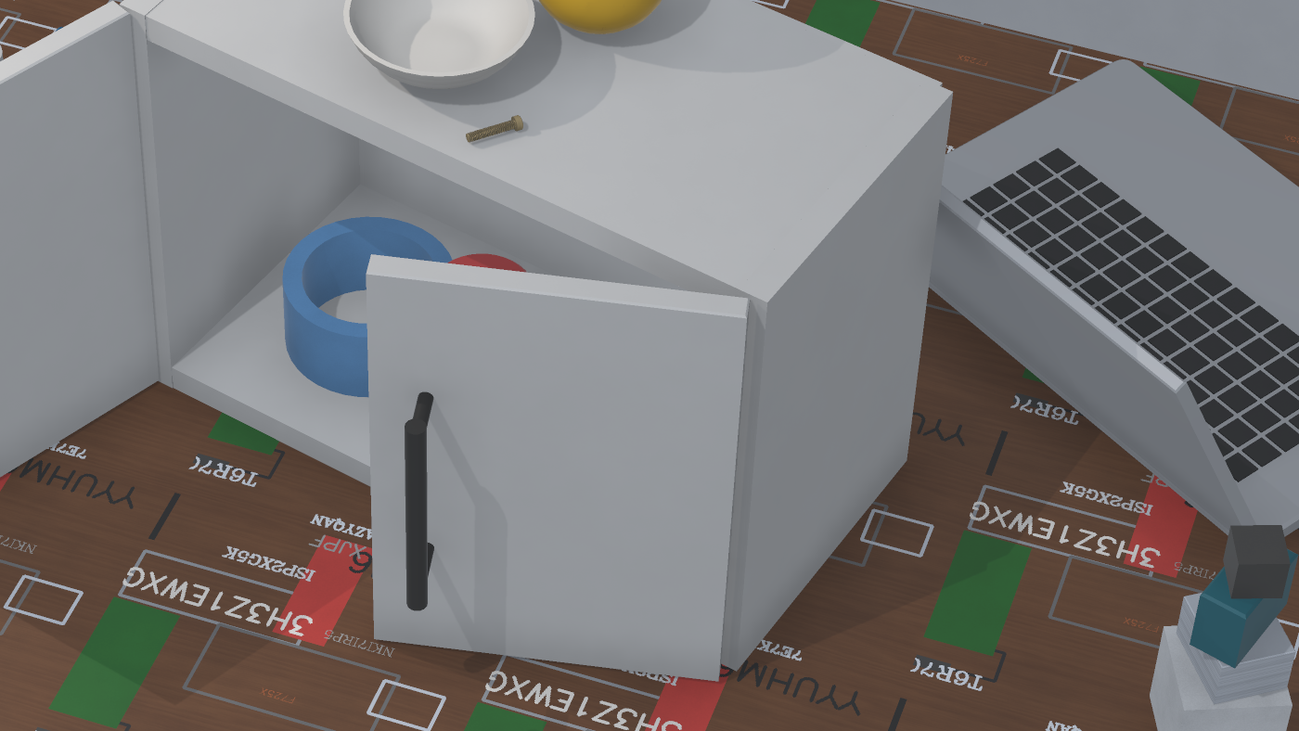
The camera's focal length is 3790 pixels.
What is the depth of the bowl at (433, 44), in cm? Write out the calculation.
True size ≈ 8.5 cm
Endpoints: (355, 44), (523, 44)
Apparent size = 523 - 355 = 168 px
Depth = focal length × true size / apparent size = 3790 × 8.5 / 168 = 191.8 cm
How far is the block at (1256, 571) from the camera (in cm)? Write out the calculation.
True size ≈ 3.6 cm
Endpoints: (1256, 525), (1256, 597)
Apparent size = 597 - 525 = 72 px
Depth = focal length × true size / apparent size = 3790 × 3.6 / 72 = 189.5 cm
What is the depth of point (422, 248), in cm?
215.3
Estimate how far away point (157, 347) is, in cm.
214.0
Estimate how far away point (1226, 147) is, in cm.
231.7
